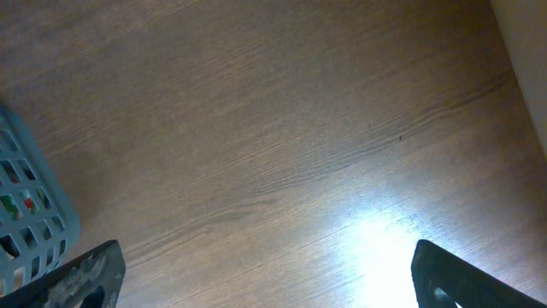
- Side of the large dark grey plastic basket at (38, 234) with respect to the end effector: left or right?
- Left
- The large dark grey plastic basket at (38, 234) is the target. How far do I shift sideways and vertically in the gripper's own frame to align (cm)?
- Left by 23.5 centimeters, then down by 11.9 centimeters
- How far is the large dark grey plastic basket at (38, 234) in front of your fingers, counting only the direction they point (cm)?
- 14.5 centimeters
